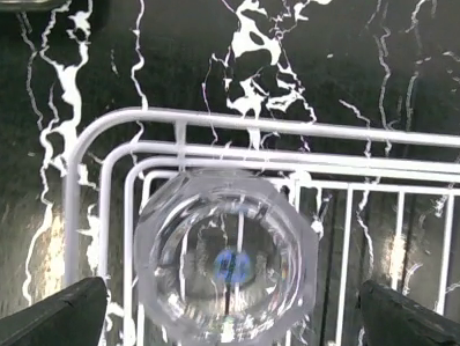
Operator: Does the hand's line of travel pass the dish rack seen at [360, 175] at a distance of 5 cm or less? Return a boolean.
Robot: false
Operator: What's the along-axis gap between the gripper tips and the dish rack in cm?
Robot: 11.6 cm
